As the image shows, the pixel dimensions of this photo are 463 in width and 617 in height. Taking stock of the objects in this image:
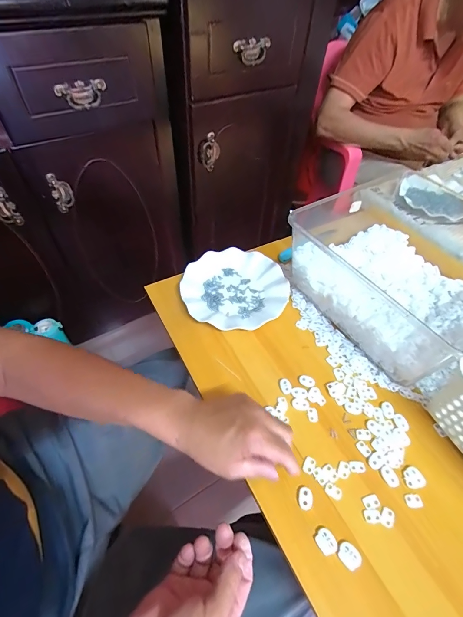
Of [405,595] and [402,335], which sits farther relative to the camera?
[402,335]

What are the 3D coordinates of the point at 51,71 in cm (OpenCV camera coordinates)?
(-30.3, -39.9, 52.2)

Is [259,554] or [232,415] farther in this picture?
[259,554]

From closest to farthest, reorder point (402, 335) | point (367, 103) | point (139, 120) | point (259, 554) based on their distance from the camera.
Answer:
point (259, 554)
point (402, 335)
point (139, 120)
point (367, 103)

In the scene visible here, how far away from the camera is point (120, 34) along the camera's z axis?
21.39 inches

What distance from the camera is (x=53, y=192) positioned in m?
0.667

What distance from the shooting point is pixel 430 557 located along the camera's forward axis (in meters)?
0.327

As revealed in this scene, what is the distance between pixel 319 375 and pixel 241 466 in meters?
0.192

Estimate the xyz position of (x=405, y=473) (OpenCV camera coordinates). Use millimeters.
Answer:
(213, 202, 380)

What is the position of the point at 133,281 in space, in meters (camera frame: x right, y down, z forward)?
(-0.314, -0.086, 0.999)

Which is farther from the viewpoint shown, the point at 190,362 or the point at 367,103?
the point at 367,103

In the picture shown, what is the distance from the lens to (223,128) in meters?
0.734

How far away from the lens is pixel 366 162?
3.134 feet

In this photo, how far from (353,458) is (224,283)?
0.339 m

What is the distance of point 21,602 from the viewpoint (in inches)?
10.10

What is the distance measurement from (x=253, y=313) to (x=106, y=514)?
36.7 centimetres

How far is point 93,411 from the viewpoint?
13.71 inches

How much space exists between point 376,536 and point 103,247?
2.888 ft

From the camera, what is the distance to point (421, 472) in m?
0.384

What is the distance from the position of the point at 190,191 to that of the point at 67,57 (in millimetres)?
382

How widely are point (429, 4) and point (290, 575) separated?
1.244m

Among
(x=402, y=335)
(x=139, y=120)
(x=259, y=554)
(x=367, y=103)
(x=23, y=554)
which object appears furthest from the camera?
(x=367, y=103)

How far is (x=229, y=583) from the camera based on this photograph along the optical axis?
0.286m
